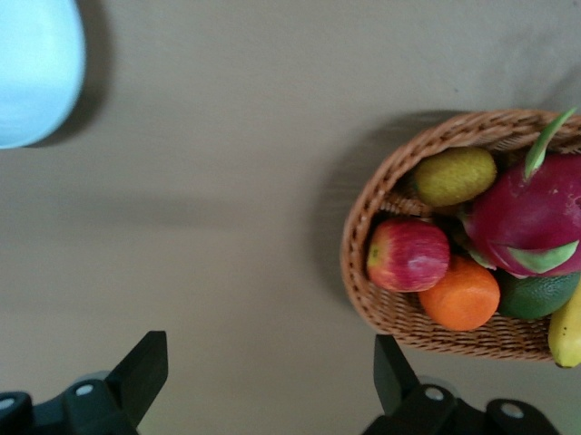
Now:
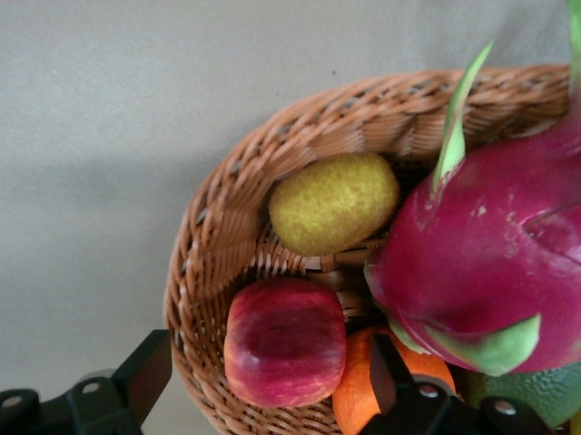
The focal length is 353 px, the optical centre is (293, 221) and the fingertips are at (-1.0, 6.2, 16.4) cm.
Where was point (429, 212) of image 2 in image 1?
[522, 188]
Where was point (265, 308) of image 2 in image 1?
[409, 232]
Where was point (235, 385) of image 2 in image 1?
[386, 275]
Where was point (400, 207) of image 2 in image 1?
[496, 182]
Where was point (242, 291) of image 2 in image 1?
[387, 222]
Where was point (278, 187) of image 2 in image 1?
[427, 162]
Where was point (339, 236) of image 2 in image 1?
[462, 196]
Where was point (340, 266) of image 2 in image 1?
[433, 215]
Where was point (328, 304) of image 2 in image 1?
[442, 234]
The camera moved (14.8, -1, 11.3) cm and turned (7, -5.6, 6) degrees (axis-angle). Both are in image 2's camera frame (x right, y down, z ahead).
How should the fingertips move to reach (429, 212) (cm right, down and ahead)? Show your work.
In image 1: (522, 188)
Lens distortion: small
Without the rotation = (522, 188) rotated by (-7, 5.6, -6) degrees = (569, 203)
Disparity in x = 569 - 429 = 140 px
Pixels from centre = 569 - 293 = 276 px
Depth = (focal length * move right - pixels from centre * move ahead) / disparity = (353 * 14.8 - 276 * 11.3) / 140 = (5224.4 - 3118.8) / 140 = 2105.6 / 140 = 15.0 cm
Right of the camera = (x - centre x) * depth / focal length = (429 - 293) * 15.0 / 353 = 5.8 cm
Down from the camera = (y - centre y) * depth / focal length = (212 - 221) * 15.0 / 353 = -0.4 cm
From the fingertips = (right, down, depth) - fingertips = (5.8, -0.4, 15.0) - (-1.0, 6.2, 16.4) = (6.8, -6.6, -1.4) cm
Would closing now pinch that exact spot? no
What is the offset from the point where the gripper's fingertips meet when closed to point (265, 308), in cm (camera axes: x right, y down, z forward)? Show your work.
In image 1: (409, 232)
Lens distortion: small
Without the rotation = (409, 232) rotated by (-7, 5.6, -6) degrees = (453, 262)
Disparity in x = 453 - 265 = 188 px
Pixels from centre = 453 - 293 = 160 px
Depth = (focal length * move right - pixels from centre * move ahead) / disparity = (353 * 14.8 - 160 * 11.3) / 188 = (5224.4 - 1808) / 188 = 3416.4 / 188 = 18.2 cm
Right of the camera = (x - centre x) * depth / focal length = (265 - 293) * 18.2 / 353 = -1.4 cm
Down from the camera = (y - centre y) * depth / focal length = (308 - 221) * 18.2 / 353 = 4.5 cm
From the fingertips = (right, down, depth) - fingertips = (-1.4, 4.5, 18.2) - (-1.0, 6.2, 16.4) = (-0.4, -1.7, 1.8) cm
Would closing now pinch that exact spot? no
